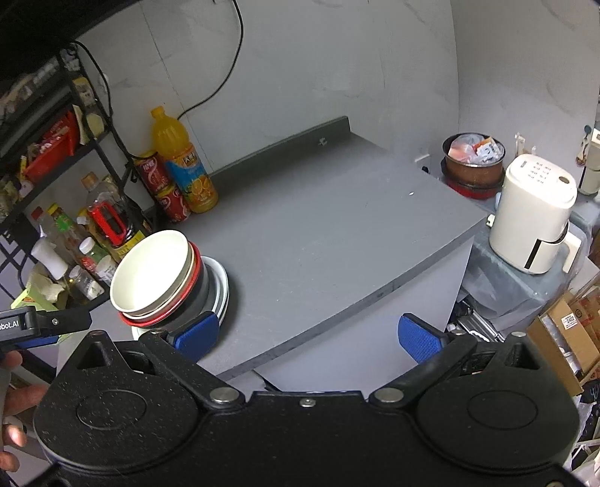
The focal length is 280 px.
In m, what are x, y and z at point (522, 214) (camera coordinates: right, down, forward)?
(0.501, -0.078, 0.506)

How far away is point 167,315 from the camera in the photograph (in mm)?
329

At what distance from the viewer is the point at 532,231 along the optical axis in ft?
1.64

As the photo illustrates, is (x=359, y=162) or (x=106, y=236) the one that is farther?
(x=359, y=162)

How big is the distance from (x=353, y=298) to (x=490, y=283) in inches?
19.94

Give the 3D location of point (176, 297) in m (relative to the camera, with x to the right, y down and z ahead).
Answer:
(-0.172, 0.064, 0.334)

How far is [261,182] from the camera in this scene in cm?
68.9

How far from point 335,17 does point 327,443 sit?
84.1 centimetres

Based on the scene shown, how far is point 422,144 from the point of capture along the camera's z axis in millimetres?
962

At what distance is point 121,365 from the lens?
0.06 metres

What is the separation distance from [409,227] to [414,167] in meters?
0.20

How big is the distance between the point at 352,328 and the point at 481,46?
102.1cm

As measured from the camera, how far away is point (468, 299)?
75.2 cm

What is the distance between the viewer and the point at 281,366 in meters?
0.44

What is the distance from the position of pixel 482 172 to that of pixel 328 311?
0.70m

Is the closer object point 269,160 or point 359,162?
point 359,162

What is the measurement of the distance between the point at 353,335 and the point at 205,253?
33.8 cm

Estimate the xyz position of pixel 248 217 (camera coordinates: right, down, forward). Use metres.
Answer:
(-0.129, -0.068, 0.603)

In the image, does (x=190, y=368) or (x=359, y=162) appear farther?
(x=359, y=162)

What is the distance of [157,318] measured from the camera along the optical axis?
32.4cm

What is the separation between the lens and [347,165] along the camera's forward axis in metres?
0.65

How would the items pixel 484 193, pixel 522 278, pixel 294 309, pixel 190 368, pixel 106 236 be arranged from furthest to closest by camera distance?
pixel 484 193 > pixel 522 278 > pixel 106 236 > pixel 294 309 > pixel 190 368

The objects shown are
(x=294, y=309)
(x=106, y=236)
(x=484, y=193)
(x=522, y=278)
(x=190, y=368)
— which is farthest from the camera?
(x=484, y=193)
